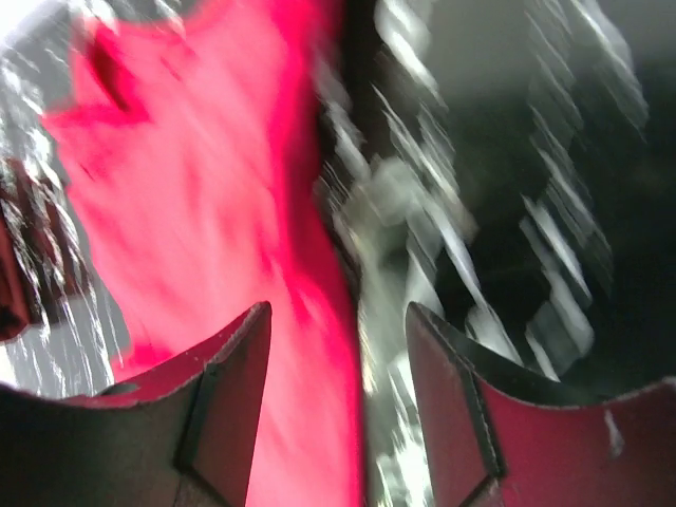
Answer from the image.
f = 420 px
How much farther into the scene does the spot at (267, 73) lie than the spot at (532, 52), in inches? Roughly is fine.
2
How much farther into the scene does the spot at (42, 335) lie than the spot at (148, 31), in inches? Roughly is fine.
11
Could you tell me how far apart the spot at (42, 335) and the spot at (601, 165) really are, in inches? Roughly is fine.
23
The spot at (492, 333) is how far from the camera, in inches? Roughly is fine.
5
